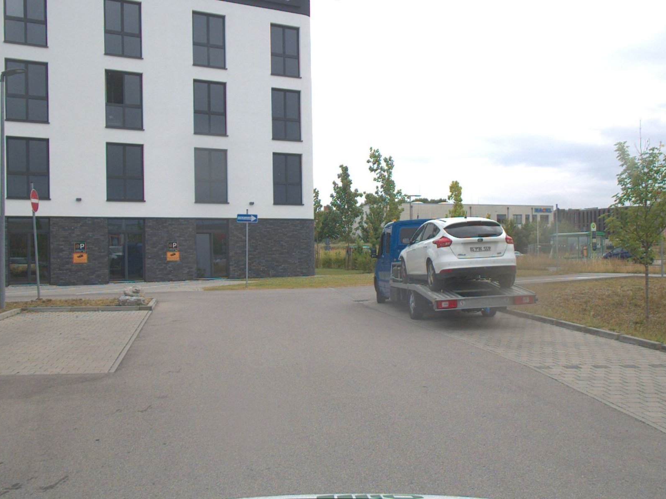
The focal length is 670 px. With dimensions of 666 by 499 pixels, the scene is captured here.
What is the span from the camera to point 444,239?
13.7 m

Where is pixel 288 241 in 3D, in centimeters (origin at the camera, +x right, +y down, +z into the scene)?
(-231, -41, 3475)

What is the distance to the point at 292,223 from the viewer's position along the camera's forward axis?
1373 inches

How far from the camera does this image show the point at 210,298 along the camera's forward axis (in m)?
21.6

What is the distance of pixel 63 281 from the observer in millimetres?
29595

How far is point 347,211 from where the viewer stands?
146ft

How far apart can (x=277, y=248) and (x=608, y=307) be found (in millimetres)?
18192

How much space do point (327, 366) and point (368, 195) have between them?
3016 centimetres

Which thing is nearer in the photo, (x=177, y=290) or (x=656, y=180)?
(x=656, y=180)

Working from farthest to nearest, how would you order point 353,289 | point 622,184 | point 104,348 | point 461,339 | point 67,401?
point 353,289, point 622,184, point 461,339, point 104,348, point 67,401

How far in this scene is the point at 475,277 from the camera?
44.5ft

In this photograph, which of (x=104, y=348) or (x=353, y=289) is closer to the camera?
(x=104, y=348)

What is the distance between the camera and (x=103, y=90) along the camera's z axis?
100.0 ft

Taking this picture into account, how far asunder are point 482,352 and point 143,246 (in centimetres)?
2406

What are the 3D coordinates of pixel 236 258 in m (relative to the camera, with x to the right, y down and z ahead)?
(-4.80, 0.45, 33.43)

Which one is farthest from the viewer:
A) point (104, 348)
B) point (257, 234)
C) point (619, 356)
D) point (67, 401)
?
point (257, 234)

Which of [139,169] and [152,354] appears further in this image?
[139,169]

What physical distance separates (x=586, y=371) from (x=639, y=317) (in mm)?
12608

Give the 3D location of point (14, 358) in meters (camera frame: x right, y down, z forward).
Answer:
(-4.55, 1.49, 9.64)

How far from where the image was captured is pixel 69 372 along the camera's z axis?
8.65 m

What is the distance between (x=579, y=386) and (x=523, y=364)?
1.40 m

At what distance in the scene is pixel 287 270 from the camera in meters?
34.8

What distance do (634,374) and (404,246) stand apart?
9658 millimetres
